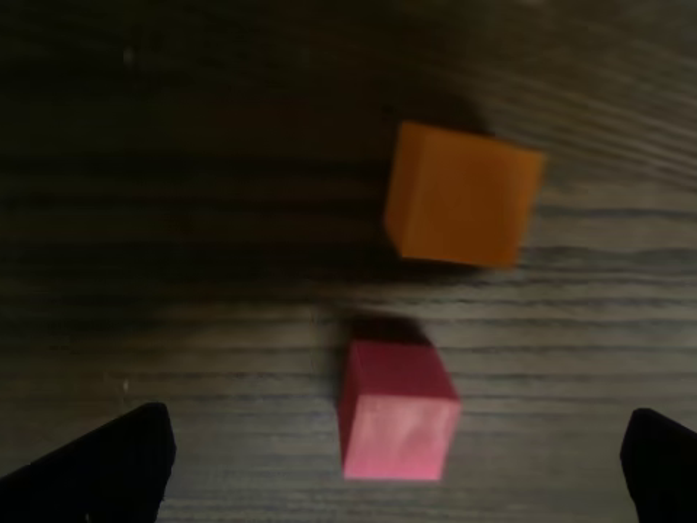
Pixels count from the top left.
Prompt: Would the pink cube at (400,401) have a bigger row number than the orange cube at (465,176) in an image array where row 0 is the top?
Response: yes

Prompt: In pixel coordinates where y counts downward from the top row, which of the orange cube at (465,176) or the pink cube at (400,401) has the smaller y value?
Response: the orange cube

